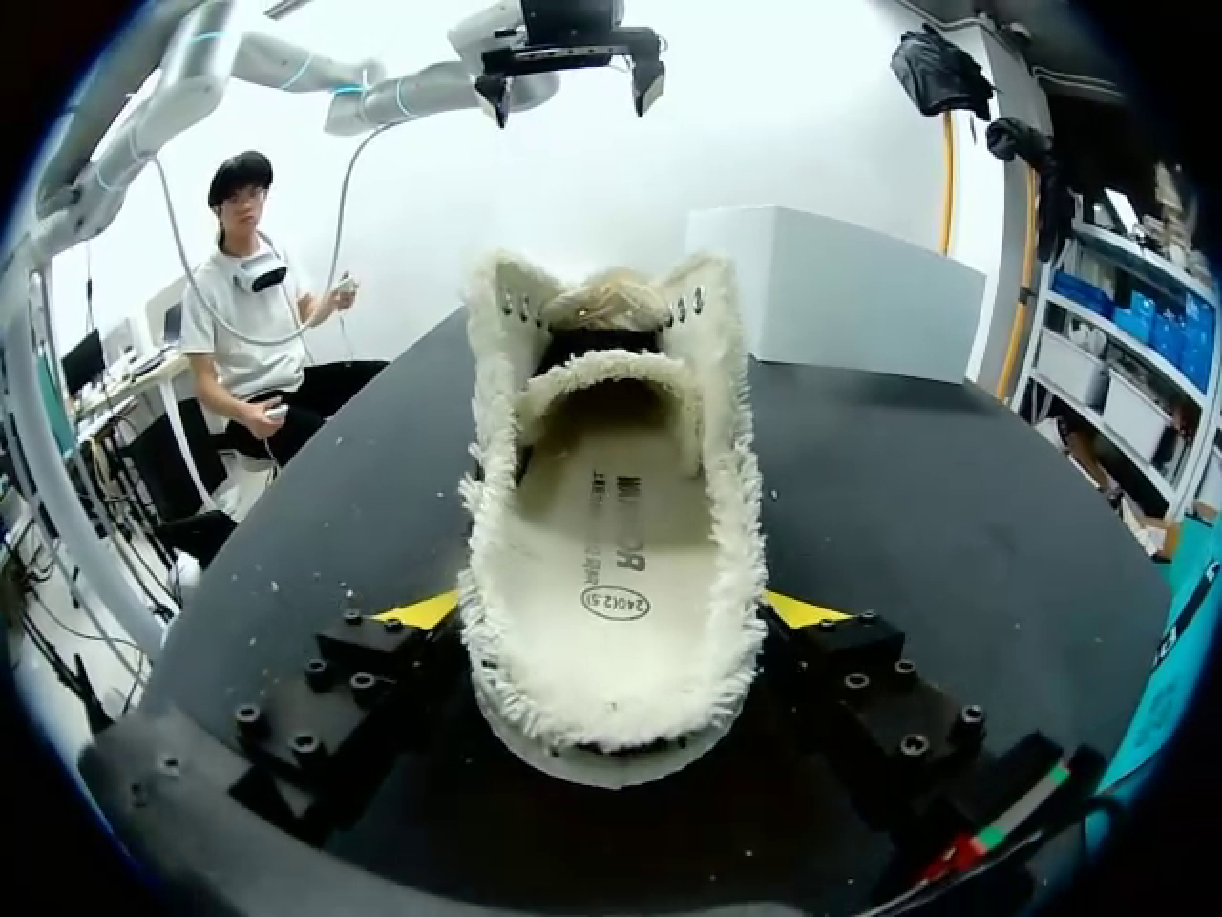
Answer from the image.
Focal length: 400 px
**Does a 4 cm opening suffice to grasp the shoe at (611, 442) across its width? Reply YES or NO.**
NO.

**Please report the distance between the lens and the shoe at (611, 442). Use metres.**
0.166

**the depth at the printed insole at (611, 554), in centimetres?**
11.5

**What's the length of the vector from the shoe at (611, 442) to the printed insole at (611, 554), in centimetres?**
6.1

